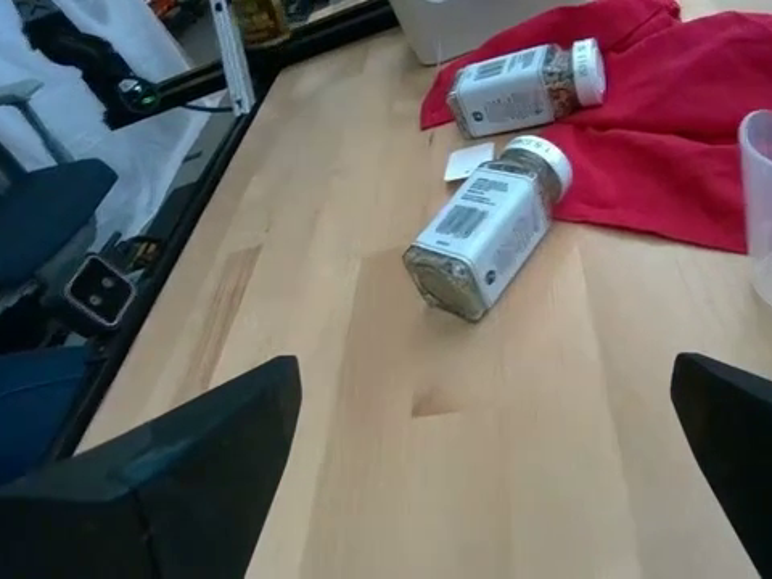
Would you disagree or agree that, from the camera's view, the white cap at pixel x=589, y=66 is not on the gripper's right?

disagree

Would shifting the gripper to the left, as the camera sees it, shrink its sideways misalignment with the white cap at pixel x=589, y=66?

no

